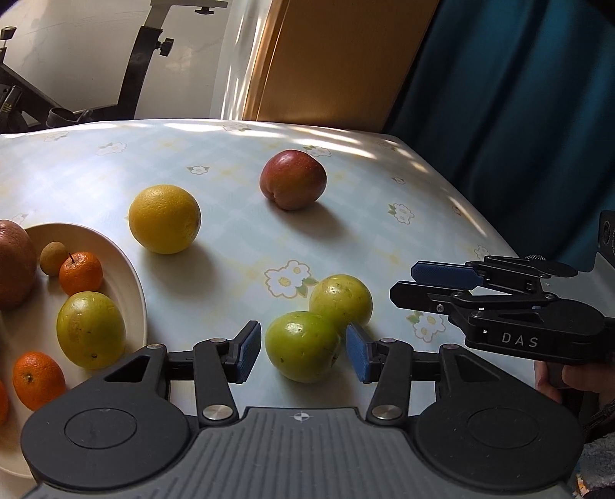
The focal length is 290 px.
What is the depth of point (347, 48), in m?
0.429
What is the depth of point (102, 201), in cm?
23.9
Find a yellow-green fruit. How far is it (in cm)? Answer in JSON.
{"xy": [90, 329], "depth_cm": 12.0}
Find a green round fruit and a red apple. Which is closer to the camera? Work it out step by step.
Green round fruit: pixel (302, 342), depth: about 16.0 cm
Red apple: pixel (293, 179), depth: about 27.0 cm
Comparison: 16.0 < 27.0
Answer: green round fruit
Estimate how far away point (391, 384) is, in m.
0.071
